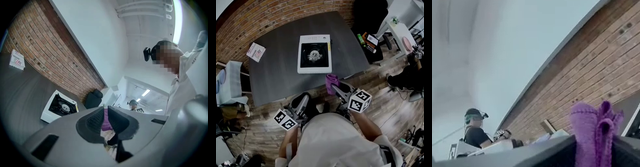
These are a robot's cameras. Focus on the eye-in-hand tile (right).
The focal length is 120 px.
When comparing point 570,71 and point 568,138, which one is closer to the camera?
point 568,138

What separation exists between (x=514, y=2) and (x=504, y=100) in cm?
149.9

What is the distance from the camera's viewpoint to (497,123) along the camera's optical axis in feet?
10.505

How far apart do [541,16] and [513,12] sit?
1.448 ft

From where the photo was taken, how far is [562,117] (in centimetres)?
146.3

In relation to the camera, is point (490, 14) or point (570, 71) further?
point (490, 14)

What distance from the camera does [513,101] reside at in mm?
1966

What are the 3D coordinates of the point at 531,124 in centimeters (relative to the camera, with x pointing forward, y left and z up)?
(213.2, 9.2, -68.4)

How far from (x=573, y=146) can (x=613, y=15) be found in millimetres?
913

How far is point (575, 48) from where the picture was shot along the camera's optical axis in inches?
39.18

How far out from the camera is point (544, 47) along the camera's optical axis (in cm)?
108.3

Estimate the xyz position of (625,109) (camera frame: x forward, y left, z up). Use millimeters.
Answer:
(629, -555, -180)

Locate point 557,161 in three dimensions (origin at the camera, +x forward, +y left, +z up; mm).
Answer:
(79, -10, -54)

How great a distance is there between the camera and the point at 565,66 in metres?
1.145

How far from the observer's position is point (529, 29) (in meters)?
1.164

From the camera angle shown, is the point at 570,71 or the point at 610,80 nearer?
the point at 610,80

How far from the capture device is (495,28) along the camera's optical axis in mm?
1649

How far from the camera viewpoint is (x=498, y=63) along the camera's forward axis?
73.86 inches

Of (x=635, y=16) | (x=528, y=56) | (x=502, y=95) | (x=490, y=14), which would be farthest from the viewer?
(x=502, y=95)

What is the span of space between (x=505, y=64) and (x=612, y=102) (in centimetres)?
140.2

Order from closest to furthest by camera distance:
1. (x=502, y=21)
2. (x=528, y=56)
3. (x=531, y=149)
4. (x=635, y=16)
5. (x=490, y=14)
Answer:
(x=531, y=149) < (x=635, y=16) < (x=528, y=56) < (x=502, y=21) < (x=490, y=14)

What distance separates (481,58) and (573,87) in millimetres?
1893
